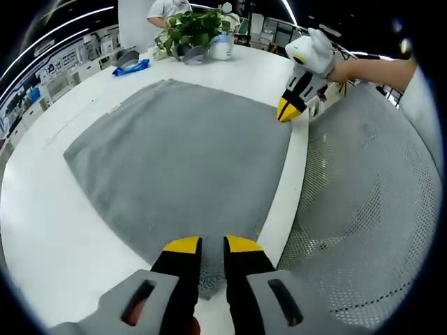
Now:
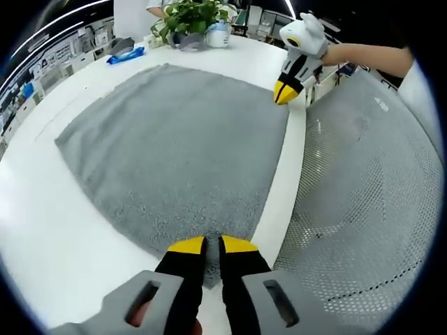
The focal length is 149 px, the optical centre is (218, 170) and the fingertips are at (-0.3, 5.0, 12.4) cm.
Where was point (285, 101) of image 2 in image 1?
[288, 119]
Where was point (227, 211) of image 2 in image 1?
[230, 225]
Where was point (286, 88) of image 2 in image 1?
[289, 107]
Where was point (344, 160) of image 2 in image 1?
[345, 174]
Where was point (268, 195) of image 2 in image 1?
[269, 210]
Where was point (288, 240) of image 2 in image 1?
[290, 249]
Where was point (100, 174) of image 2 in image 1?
[109, 191]
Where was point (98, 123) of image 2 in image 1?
[105, 140]
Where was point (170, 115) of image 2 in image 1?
[175, 133]
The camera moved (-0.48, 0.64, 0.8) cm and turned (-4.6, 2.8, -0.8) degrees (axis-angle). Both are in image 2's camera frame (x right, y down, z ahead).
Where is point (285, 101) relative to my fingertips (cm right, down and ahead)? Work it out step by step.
Match in image 1: (288, 119)
Lens distortion: too large to triangulate
Depth ≈ 24.9 cm
Right of the camera ≈ 13.2 cm
Down from the camera ≈ -13.5 cm
Offset = (right, down, depth) - fingertips = (13.2, -13.5, 24.9) - (-0.3, 5.0, 12.4) = (13.5, -18.5, 12.5) cm
Between the fingers? no
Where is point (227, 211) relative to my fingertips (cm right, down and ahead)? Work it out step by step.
Match in image 1: (230, 225)
Lens distortion: small
Corrected for the turn = (230, 225) rotated by (4.6, -2.8, 0.8) degrees = (222, 212)
Disparity in x = 222 - 227 = -5 px, too small to triangulate
Depth ≈ 13.9 cm
Right of the camera ≈ 0.8 cm
Down from the camera ≈ 4.0 cm
Offset = (right, down, depth) - fingertips = (0.8, 4.0, 13.9) - (-0.3, 5.0, 12.4) = (1.1, -1.0, 1.5) cm
Between the fingers? maybe
